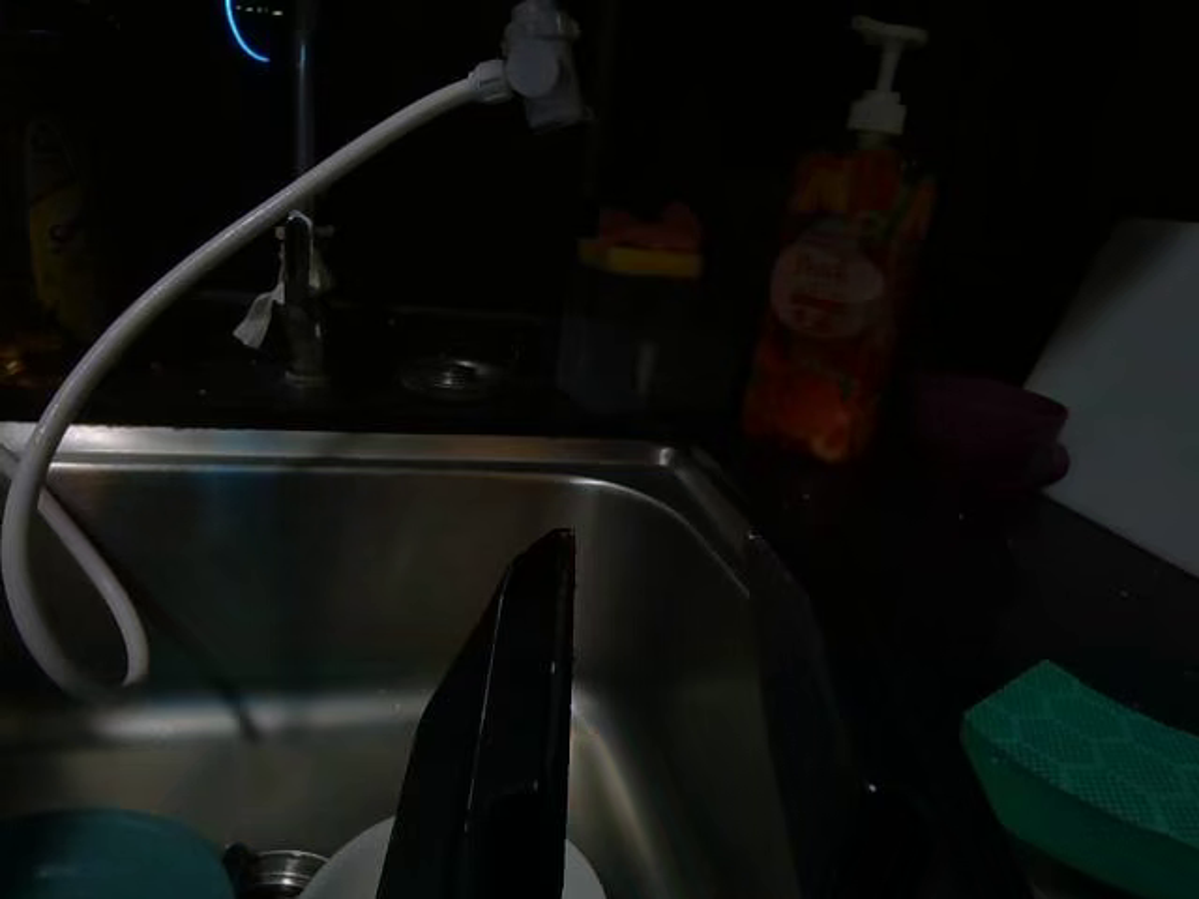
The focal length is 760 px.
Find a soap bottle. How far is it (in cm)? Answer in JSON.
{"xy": [858, 210], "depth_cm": 46.9}
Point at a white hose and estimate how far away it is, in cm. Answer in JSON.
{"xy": [484, 85], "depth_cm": 38.4}
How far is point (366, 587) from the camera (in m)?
0.514
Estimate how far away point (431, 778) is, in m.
0.067
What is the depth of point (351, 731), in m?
0.510
